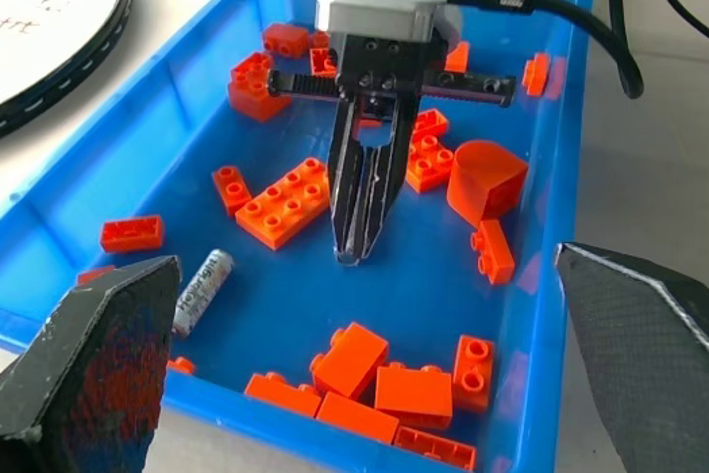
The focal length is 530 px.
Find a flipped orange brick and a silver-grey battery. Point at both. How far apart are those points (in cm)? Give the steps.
Flipped orange brick: at (343, 412), depth ≈ 20.2 cm
Silver-grey battery: at (208, 280), depth ≈ 24.8 cm
Difference across the image ≈ 7.8 cm
Depth difference = 24.8 − 20.2 = 4.6 cm
Distance = √(difference across the image² + depth difference²) = √(7.8² + 4.6²) = 9.1 cm
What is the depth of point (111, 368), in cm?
6.9
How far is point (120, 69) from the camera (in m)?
0.394
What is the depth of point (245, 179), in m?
0.307
